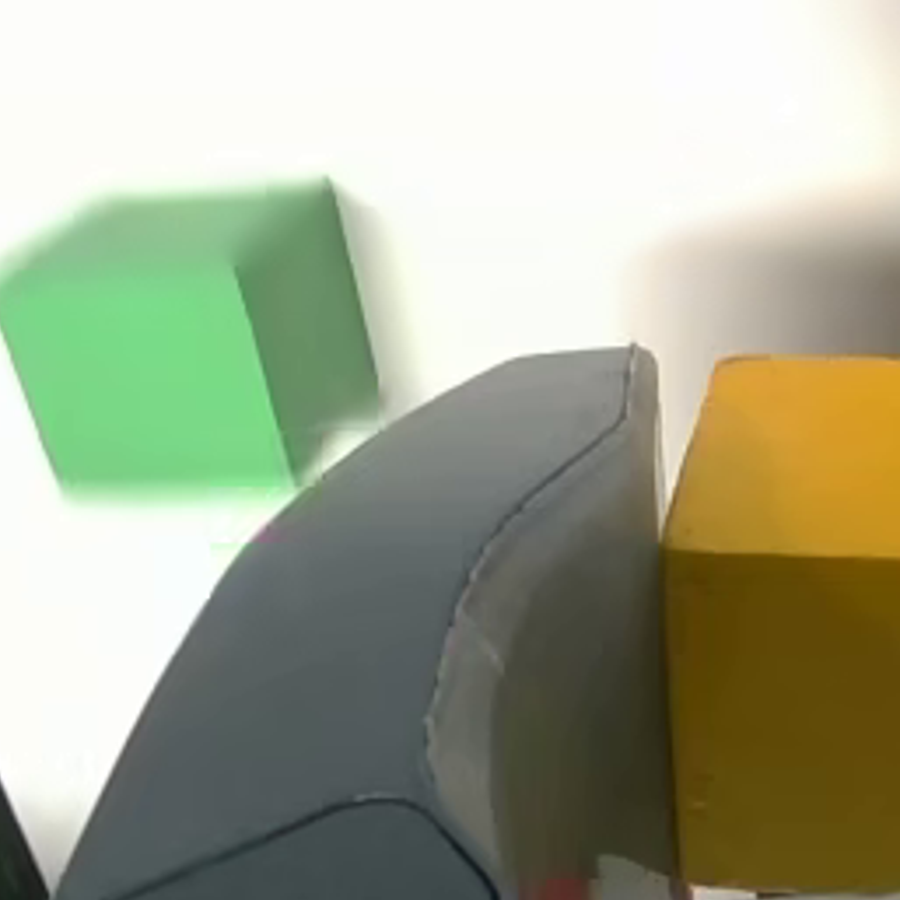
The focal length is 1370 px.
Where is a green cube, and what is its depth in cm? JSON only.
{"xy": [187, 344], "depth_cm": 19.8}
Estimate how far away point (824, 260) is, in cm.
22.1
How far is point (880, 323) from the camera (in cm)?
22.5
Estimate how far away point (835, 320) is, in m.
0.225
